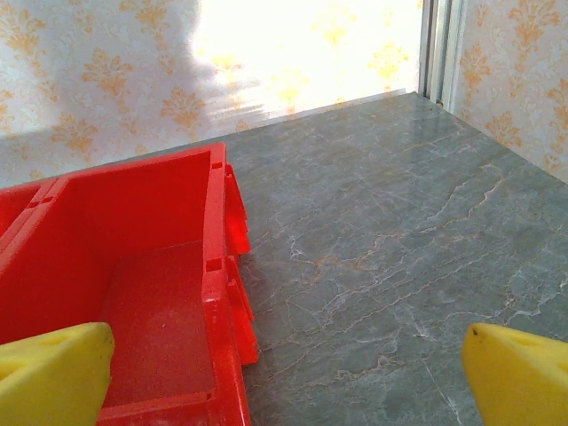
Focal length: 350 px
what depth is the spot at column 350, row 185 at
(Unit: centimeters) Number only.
31.9
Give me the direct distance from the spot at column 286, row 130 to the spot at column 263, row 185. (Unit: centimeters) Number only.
12.6
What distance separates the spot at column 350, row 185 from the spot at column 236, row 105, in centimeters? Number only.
23.0
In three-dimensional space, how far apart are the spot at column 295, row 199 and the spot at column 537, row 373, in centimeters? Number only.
25.5
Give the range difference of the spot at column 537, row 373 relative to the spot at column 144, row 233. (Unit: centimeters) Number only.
-19.8
